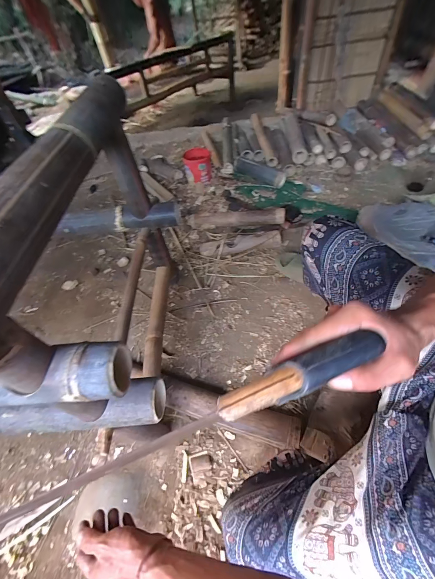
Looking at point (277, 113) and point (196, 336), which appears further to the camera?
point (277, 113)

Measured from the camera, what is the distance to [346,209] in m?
1.13

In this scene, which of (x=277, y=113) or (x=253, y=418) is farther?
(x=277, y=113)

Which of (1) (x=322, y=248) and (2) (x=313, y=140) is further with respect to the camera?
(2) (x=313, y=140)

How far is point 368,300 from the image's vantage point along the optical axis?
0.45 meters

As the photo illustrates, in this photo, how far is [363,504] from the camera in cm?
34.4

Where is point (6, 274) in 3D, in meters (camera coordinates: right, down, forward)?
(-0.194, -0.014, 0.247)

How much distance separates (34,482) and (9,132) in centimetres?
197.4

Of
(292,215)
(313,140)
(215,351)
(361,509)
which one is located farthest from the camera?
(313,140)

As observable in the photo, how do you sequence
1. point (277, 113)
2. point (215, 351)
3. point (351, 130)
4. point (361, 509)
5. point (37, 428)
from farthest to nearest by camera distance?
1. point (277, 113)
2. point (351, 130)
3. point (215, 351)
4. point (37, 428)
5. point (361, 509)

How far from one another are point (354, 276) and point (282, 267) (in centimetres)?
49.1

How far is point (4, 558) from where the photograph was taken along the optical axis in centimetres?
56.8

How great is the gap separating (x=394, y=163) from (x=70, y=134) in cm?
156.7

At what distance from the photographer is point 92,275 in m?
1.08

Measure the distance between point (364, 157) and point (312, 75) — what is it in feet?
3.99

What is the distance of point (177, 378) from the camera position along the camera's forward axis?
2.525ft

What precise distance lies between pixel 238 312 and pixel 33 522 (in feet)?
2.34

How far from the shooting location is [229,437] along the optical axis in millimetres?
660

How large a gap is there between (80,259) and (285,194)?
973mm

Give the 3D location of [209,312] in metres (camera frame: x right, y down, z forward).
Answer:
(-0.027, 0.076, 0.891)

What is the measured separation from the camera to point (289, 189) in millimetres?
1286

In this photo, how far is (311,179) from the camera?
135.7 centimetres

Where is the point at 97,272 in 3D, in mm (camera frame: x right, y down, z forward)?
(-488, -68, 1087)
